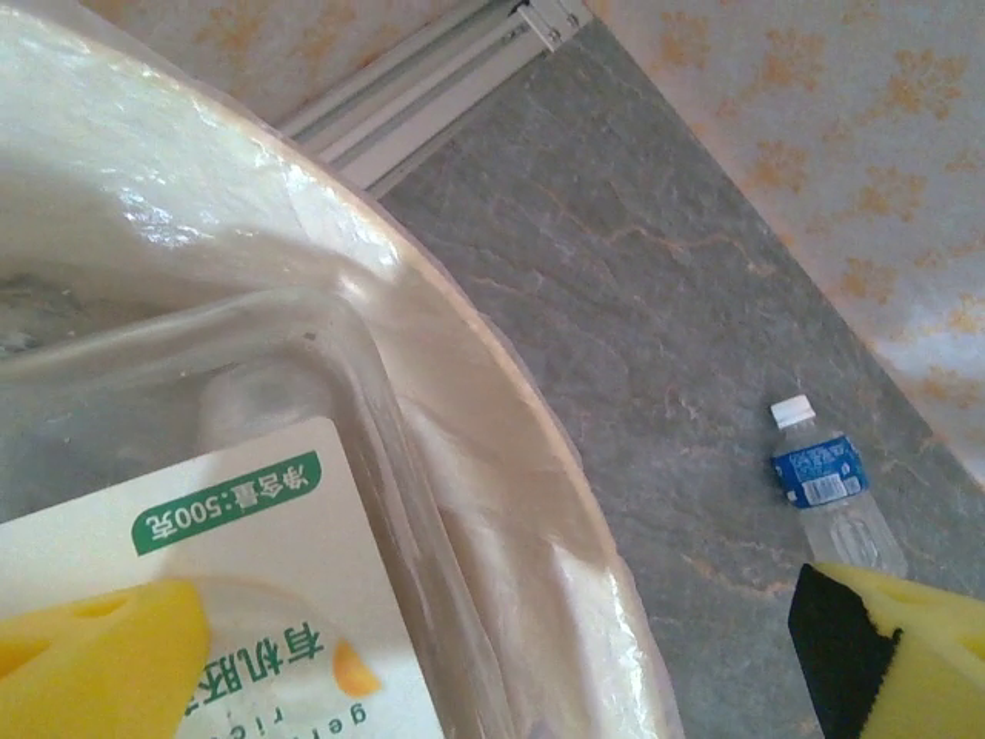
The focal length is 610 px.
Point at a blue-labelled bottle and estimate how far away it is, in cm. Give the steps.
Pixel: (819, 468)
Opposite edges: (798, 508), (865, 477)
Apparent size = √((865 - 798)² + (508 - 477)²) = 74 px
Real size ≈ 5.7 cm
Distance = focal length · real size / apparent size = 610 · 5.7 / 74 = 47.0 cm
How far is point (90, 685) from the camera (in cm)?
7.2
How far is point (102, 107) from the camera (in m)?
0.094
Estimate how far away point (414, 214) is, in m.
0.435
